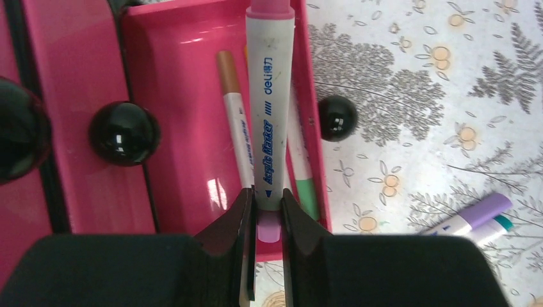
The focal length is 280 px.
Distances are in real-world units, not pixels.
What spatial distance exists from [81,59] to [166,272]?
132 millimetres

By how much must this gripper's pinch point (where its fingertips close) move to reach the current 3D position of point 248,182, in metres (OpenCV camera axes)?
(-0.015, 0.000, 0.049)

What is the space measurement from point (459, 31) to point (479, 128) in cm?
7.0

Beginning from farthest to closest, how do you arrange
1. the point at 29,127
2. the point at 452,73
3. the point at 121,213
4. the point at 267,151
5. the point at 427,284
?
the point at 452,73, the point at 121,213, the point at 267,151, the point at 29,127, the point at 427,284

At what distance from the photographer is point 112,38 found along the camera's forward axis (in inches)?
5.88

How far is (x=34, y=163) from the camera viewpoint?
2.93 inches

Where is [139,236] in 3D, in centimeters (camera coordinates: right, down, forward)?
(-1.7, 1.0, 3.4)

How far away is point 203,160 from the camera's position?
211 mm

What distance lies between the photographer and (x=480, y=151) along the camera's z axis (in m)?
0.19

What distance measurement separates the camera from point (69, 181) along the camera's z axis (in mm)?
110

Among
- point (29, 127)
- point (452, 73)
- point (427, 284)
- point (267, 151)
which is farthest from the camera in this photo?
point (452, 73)

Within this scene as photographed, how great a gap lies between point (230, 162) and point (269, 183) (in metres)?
0.10

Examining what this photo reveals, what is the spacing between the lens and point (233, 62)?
0.649 ft

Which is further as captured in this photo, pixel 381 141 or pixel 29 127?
pixel 381 141

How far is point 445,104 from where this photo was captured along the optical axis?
0.19 m

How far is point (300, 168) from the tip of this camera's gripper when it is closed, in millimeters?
50

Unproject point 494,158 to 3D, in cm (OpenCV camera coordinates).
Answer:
(15.6, 0.1, 19.2)

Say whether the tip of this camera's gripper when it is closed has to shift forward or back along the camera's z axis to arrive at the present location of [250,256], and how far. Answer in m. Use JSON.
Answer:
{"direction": "back", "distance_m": 0.060}

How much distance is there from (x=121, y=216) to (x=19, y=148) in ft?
0.25

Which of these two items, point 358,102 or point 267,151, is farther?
point 358,102

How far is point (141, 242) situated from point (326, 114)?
153 mm

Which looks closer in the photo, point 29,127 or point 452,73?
point 29,127

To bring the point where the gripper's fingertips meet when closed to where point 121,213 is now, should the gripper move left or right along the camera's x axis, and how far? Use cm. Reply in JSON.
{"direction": "left", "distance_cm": 7.3}

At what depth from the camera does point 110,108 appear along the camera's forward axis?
122 mm

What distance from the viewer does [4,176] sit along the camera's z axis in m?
0.07

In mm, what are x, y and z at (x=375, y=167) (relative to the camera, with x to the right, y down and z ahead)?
(76, 8, 203)

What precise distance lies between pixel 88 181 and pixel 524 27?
27.6 centimetres
